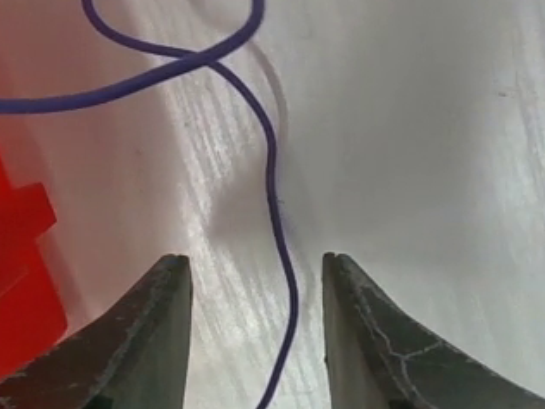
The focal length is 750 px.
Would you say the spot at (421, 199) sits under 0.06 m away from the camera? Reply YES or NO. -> NO.
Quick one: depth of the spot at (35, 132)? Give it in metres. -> 0.165 m.
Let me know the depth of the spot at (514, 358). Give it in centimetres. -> 16.0 cm.
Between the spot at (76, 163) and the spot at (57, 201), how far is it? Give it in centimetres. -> 1.1 cm.
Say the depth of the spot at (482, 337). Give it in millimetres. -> 160 mm.
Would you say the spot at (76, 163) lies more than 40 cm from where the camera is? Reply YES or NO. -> NO.
